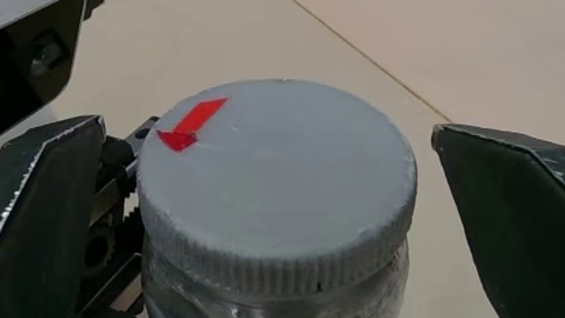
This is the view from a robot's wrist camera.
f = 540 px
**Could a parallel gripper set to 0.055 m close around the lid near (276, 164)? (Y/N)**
Y

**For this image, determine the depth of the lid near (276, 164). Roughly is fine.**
The depth is 3 in.

